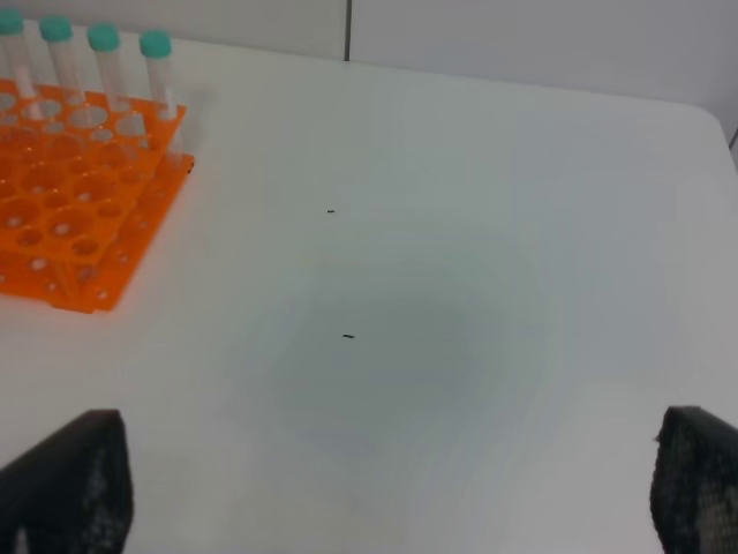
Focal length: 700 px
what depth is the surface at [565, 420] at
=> 44.2 centimeters
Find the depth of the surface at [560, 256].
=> 53.6 centimeters
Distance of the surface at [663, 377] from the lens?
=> 46.8 centimeters
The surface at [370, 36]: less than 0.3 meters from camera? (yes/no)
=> no
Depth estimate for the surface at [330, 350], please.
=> 46.5 centimeters
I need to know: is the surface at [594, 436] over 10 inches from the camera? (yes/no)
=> yes
